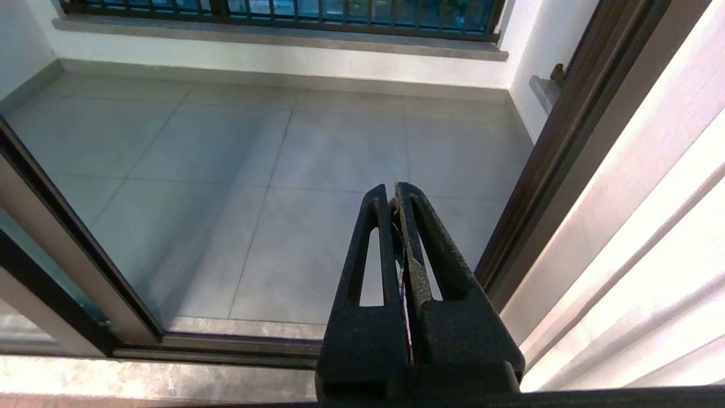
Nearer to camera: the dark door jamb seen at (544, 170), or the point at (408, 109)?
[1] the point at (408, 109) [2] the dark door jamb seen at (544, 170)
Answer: [2]
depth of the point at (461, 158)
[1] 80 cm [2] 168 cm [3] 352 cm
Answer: [2]
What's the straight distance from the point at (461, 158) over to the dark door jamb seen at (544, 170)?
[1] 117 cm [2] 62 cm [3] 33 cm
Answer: [1]
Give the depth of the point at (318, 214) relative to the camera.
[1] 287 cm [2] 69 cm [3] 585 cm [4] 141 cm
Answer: [4]
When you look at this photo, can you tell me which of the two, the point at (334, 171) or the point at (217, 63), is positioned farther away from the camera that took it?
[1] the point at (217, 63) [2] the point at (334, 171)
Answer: [1]
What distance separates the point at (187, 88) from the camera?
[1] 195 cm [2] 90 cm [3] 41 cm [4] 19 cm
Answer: [1]
